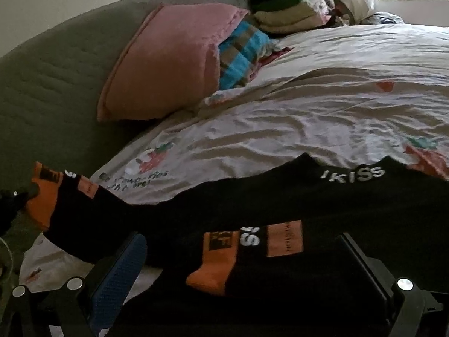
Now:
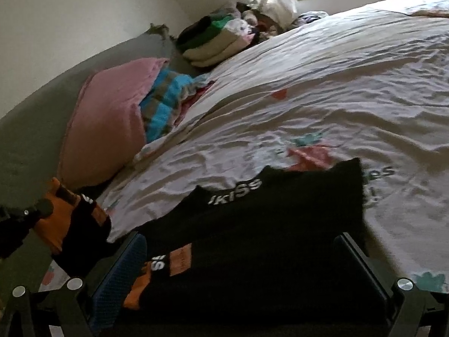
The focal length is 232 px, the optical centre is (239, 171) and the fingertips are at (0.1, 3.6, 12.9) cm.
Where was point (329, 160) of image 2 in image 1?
[447, 171]
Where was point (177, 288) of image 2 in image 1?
[280, 275]
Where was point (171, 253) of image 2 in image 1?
[269, 227]
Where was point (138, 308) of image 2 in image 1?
[220, 292]
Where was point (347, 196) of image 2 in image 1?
out of view
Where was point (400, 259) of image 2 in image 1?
out of view
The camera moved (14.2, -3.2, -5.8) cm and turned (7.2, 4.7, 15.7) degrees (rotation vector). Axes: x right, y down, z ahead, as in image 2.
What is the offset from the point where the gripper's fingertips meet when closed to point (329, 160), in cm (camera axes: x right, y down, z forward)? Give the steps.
Match in image 1: (447, 171)
Lens distortion: too large to triangulate
Depth by eye ≈ 31.2 cm
Right of the camera ≈ 12.8 cm
Down from the camera ≈ -1.5 cm
Offset = (right, down, depth) - fingertips = (12.8, -1.5, 31.2) - (0.1, 3.6, 12.9) = (12.7, -5.1, 18.3) cm
Between the fingers? no
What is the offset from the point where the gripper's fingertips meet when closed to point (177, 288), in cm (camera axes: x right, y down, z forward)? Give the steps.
Match in image 1: (280, 275)
Lens distortion: too large to triangulate
Depth by eye ≈ 25.6 cm
Right of the camera ≈ -7.8 cm
Down from the camera ≈ 14.8 cm
Offset = (right, down, depth) - fingertips = (-7.8, 14.8, 25.6) - (0.1, 3.6, 12.9) = (-7.9, 11.2, 12.7) cm
Between the fingers? no
